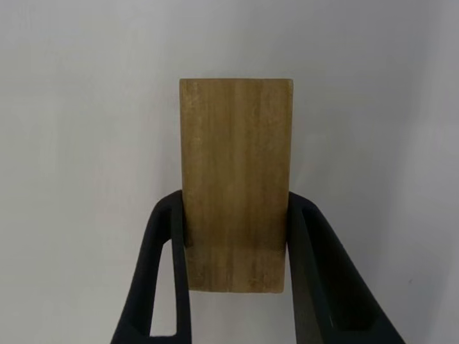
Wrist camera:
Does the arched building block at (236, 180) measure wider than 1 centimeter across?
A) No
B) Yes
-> B)
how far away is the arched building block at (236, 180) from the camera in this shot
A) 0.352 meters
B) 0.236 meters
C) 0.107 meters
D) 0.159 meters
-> C)
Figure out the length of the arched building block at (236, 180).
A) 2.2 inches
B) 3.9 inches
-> A)
